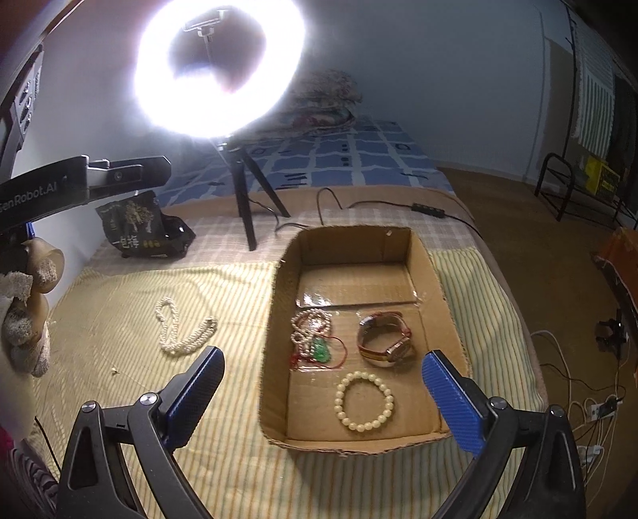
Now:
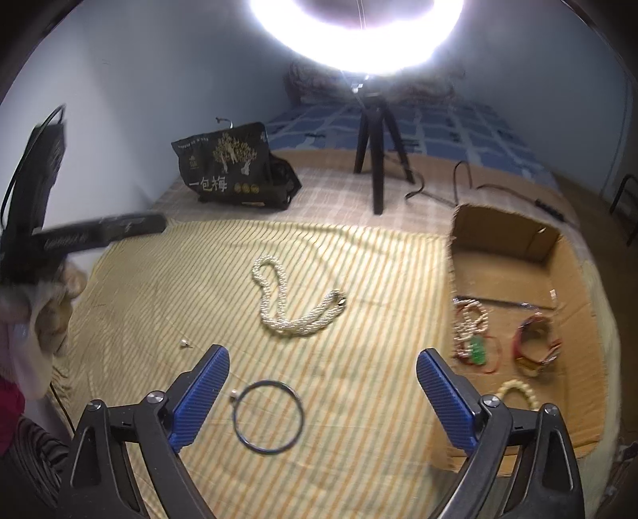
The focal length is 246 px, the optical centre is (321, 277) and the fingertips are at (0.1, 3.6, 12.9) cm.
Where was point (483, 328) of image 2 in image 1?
[323, 331]
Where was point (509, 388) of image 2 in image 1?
[352, 379]
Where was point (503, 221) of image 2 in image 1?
[347, 234]
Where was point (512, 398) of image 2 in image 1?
[361, 388]
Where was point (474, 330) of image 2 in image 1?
[314, 333]
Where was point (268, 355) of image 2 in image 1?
[165, 370]
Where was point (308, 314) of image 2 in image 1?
[190, 337]
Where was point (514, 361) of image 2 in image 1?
[361, 355]
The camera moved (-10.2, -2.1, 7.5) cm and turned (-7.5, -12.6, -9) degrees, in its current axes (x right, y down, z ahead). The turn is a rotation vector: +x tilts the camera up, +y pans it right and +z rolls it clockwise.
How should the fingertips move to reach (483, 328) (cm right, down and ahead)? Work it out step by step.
Match in image 1: (323, 331)
Lens distortion: too large to triangulate
Depth by eye ≈ 20.2 cm
Right of the camera ≈ 16.1 cm
Down from the camera ≈ 5.1 cm
Offset = (right, down, depth) - fingertips = (16.1, 5.1, 20.2) - (0.1, 3.6, 12.9) = (16.0, 1.5, 7.3) cm
Is that point where the fingertips would close? no
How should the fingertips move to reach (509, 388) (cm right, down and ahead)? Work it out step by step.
Match in image 1: (352, 379)
Lens distortion: too large to triangulate
Depth by eye ≈ 15.8 cm
Right of the camera ≈ 17.3 cm
Down from the camera ≈ 10.1 cm
Offset = (right, down, depth) - fingertips = (17.3, 10.1, 15.8) - (0.1, 3.6, 12.9) = (17.2, 6.5, 2.9) cm
Is that point where the fingertips would close? no
